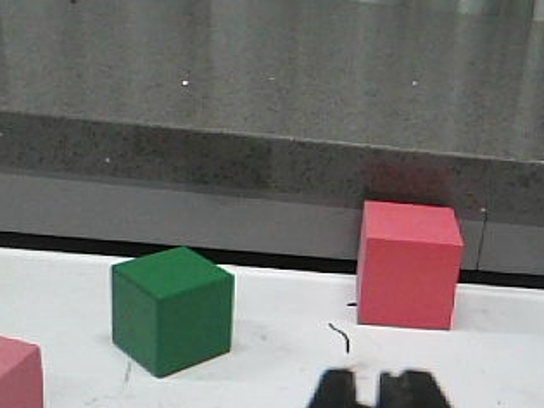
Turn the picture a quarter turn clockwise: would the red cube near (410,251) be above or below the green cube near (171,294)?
below
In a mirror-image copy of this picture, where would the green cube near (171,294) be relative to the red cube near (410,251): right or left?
right
